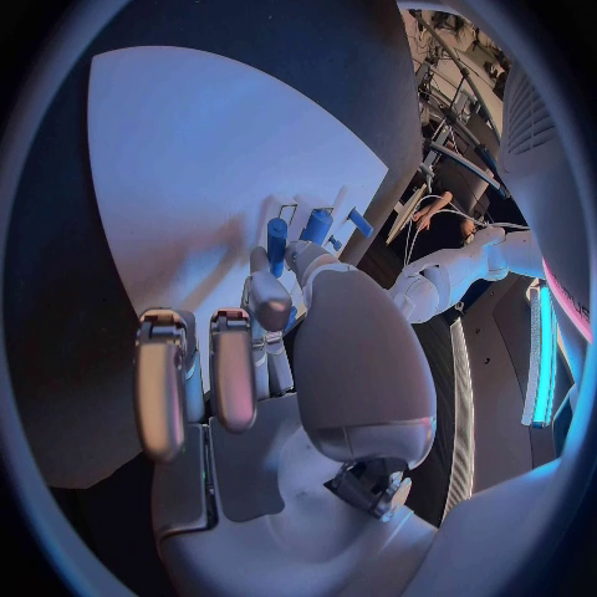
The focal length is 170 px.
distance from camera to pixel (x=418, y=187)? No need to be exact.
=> approximately 114 cm
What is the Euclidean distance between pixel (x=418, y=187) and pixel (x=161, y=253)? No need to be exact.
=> approximately 179 cm
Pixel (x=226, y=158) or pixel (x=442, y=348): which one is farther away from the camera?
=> pixel (x=442, y=348)
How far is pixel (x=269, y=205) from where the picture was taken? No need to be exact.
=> approximately 13 cm
